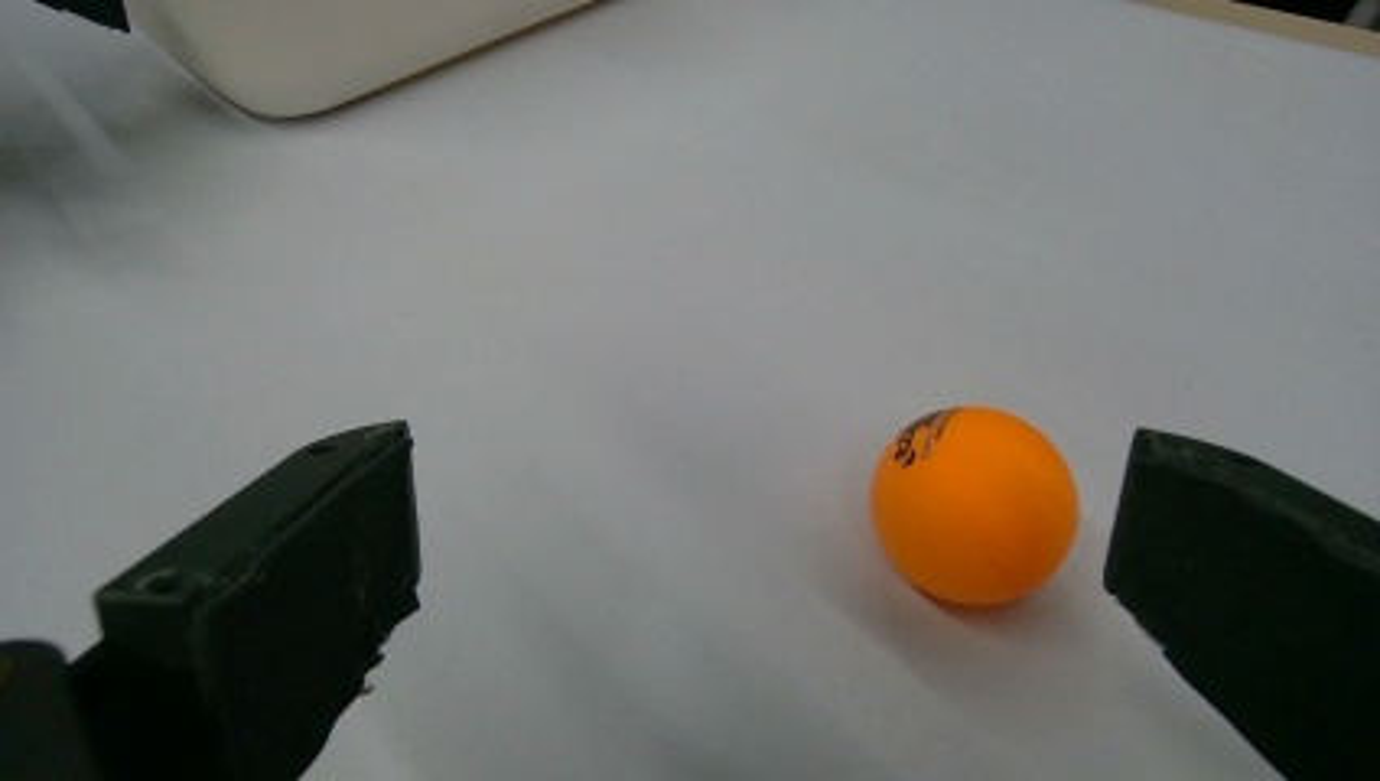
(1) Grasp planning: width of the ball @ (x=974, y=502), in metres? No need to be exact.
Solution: about 0.04 m
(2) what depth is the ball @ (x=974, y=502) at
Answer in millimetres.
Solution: about 131 mm
